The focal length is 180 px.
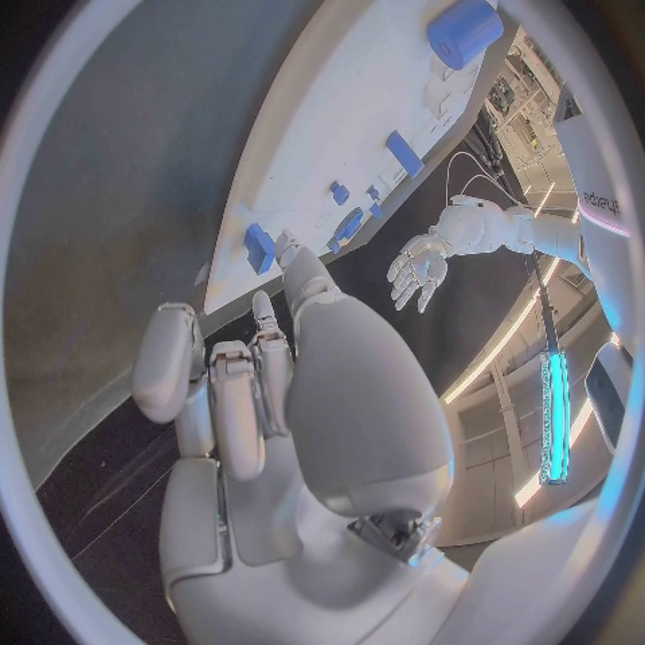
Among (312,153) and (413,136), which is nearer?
(312,153)

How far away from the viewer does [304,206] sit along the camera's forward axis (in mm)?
130

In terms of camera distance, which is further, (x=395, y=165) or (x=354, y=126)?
(x=395, y=165)

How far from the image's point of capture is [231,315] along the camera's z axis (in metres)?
0.240

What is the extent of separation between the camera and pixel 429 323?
3.357ft

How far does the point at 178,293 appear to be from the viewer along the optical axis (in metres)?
0.113

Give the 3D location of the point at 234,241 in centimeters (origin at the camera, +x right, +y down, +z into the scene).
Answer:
(-6.0, -4.8, 12.0)

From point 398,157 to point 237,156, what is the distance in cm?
13.3

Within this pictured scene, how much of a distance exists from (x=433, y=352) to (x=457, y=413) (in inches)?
72.56

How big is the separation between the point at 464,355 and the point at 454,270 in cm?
49.1

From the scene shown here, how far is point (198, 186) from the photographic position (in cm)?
6.8

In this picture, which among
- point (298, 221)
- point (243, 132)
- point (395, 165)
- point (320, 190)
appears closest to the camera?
point (243, 132)

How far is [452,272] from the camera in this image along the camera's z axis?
0.902 metres

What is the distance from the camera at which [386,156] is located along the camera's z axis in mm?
153

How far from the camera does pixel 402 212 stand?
71.6cm

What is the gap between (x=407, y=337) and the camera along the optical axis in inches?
42.39

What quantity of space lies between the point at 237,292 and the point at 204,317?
0.141ft

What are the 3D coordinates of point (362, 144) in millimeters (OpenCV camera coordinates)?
(34, -105, 107)

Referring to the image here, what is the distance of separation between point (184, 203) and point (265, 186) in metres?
0.042

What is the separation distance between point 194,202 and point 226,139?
1.21 inches

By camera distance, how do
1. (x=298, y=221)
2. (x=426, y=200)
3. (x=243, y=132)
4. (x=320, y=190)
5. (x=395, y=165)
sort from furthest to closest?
(x=426, y=200) > (x=395, y=165) > (x=298, y=221) > (x=320, y=190) > (x=243, y=132)

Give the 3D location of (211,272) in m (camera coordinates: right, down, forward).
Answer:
(-0.083, -0.032, 0.128)
